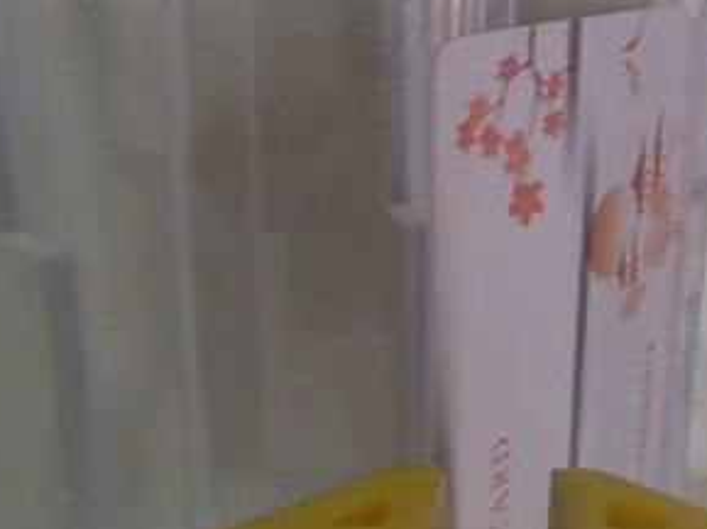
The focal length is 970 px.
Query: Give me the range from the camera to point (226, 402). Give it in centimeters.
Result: 15.3
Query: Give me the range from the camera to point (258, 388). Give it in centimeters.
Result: 15.3
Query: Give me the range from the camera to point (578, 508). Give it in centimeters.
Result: 8.1
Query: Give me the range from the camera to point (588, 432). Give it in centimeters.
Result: 13.0
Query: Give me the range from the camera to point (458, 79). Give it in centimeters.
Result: 9.3
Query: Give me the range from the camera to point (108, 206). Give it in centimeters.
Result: 14.2
